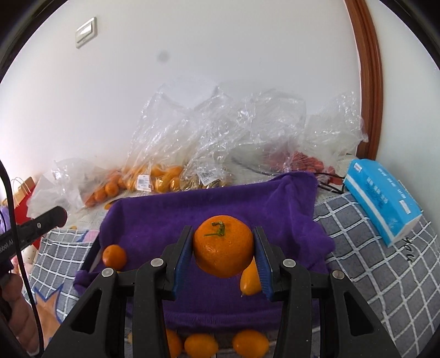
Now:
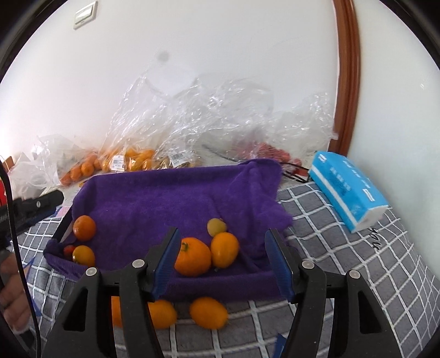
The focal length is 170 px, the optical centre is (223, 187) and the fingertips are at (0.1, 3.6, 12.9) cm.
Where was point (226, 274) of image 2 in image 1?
[265, 306]
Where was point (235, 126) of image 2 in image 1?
[266, 139]
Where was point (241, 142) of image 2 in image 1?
[274, 155]
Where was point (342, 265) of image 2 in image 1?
[378, 284]
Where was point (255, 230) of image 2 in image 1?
[296, 253]
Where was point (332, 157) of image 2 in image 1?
[367, 166]
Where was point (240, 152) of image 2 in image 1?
[272, 166]
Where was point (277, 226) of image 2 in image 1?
[319, 251]
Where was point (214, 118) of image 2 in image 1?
[243, 130]
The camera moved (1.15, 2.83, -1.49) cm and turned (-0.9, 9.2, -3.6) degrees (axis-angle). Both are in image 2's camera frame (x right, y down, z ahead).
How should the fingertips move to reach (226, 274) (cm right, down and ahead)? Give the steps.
In image 1: (265, 306)
Lens distortion: too large to triangulate
Depth: about 17.0 cm
Right of the camera: about 0.3 cm
Down from the camera: about 9.5 cm
Offset = (right, down, depth) - fingertips = (0.3, 9.5, 17.0) - (0.1, 3.6, 12.9) = (0.2, 5.9, 4.1) cm
Between the fingers? no
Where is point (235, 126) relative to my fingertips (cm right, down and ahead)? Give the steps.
In image 1: (266, 139)
Lens distortion: too large to triangulate
Depth: about 28.2 cm
Right of the camera: about 2.1 cm
Down from the camera: about -10.7 cm
Offset = (right, down, depth) - fingertips = (2.1, -10.7, 28.2) - (0.1, 3.6, 12.9) = (2.0, -14.3, 15.3) cm
Between the fingers? no
